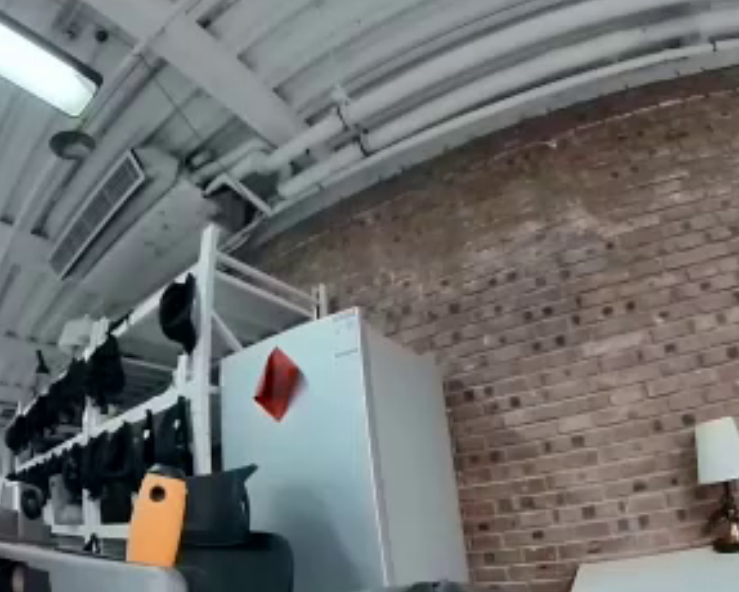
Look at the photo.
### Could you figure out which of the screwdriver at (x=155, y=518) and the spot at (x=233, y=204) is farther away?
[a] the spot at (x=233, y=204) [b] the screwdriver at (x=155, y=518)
[a]

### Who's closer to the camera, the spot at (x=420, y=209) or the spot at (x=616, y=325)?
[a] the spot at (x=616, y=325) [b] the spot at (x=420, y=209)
[a]

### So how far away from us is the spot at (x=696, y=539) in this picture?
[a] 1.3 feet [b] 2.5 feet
[b]

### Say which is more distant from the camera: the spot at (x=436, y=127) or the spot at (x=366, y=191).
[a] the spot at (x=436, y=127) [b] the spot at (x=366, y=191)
[b]

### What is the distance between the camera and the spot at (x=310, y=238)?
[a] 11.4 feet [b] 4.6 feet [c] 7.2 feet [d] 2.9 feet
[c]

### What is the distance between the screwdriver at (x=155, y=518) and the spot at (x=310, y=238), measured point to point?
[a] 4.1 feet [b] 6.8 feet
[b]

